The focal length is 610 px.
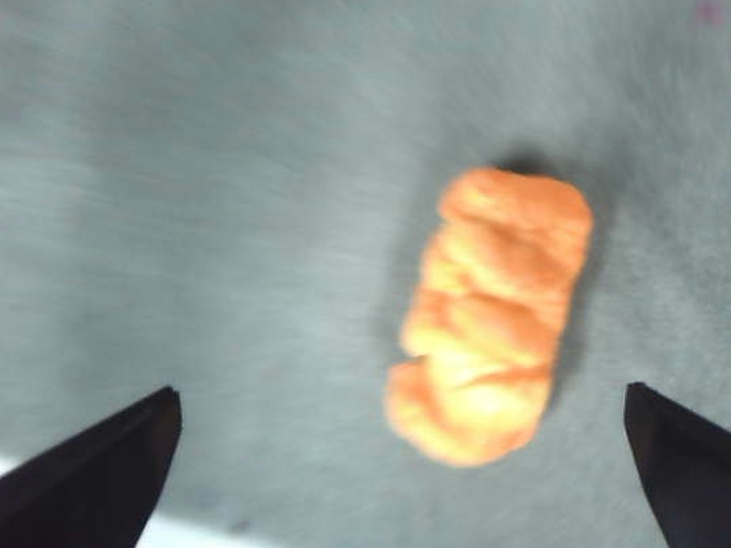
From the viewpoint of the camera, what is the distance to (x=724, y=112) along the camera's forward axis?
0.23m

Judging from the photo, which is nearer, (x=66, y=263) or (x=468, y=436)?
(x=468, y=436)

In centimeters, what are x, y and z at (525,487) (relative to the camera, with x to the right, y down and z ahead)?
(6.5, 8.7, 25.0)

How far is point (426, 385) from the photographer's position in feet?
0.76

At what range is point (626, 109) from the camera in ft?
0.79

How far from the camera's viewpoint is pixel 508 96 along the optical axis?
0.26 m

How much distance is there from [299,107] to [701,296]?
19.4 cm

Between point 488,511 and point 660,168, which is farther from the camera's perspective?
point 488,511

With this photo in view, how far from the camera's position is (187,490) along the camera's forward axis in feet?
1.02

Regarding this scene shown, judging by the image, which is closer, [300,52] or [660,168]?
[660,168]

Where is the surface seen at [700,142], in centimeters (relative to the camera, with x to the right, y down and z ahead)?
(12.8, -5.1, 22.9)

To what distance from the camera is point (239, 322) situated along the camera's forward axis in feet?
1.00

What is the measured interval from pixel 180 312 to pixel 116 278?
0.04 meters

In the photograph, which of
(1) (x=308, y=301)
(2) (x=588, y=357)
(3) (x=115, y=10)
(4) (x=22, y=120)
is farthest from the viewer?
(4) (x=22, y=120)

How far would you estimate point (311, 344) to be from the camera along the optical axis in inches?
11.37

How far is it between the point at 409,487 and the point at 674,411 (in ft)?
0.60

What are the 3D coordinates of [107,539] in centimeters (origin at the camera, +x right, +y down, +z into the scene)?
(-4.1, 4.2, 10.2)

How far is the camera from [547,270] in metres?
0.21

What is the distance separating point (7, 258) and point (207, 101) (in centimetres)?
15.3

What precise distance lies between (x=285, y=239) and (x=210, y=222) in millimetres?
43

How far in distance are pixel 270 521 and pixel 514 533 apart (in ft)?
0.37

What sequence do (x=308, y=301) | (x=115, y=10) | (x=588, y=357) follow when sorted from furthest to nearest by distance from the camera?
1. (x=115, y=10)
2. (x=308, y=301)
3. (x=588, y=357)

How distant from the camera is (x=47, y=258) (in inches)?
13.83
